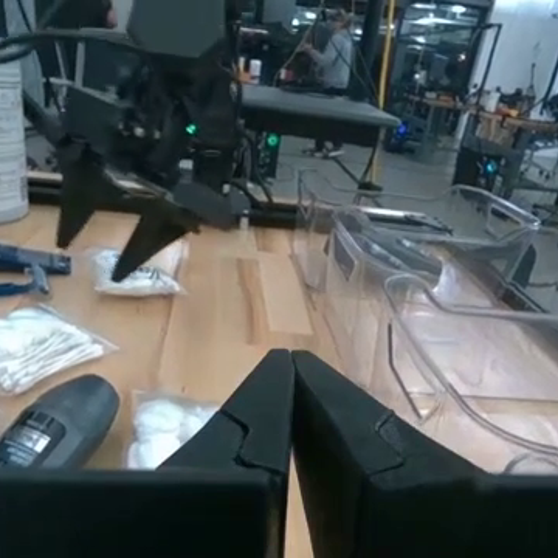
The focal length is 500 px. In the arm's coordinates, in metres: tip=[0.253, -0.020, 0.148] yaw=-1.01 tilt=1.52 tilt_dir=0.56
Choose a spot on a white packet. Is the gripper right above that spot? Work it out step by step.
White packet: at (25, 346)
Spot straight below the gripper: below the image
Offset right in the image ≈ -0.159 m
Offset up in the image ≈ 0.221 m
Image right, in the arm's axes = (cos(yaw), sin(yaw)) = (cos(-1.01), sin(-1.01)) = (0.532, -0.847)
Image up, in the arm's axes = (-sin(yaw), cos(yaw)) = (0.847, 0.532)
Move = offset right × image right + offset up × image up = -0.159 × (0.532, -0.847) + 0.221 × (0.847, 0.532) = (0.103, 0.252) m
New position = tip + move = (0.253, -0.020) + (0.103, 0.252) = (0.356, 0.232) m
Length of the move = √(0.103² + 0.252²) = 0.272 m
Lined up (within 0.02 m)? 0.272 ≥ 0.02, so no
